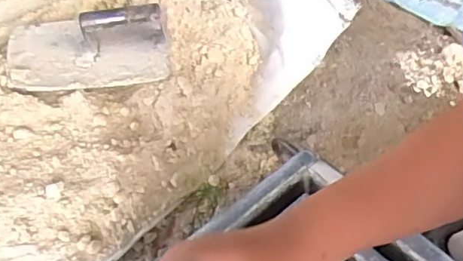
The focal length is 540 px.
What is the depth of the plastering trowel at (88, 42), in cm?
74.5
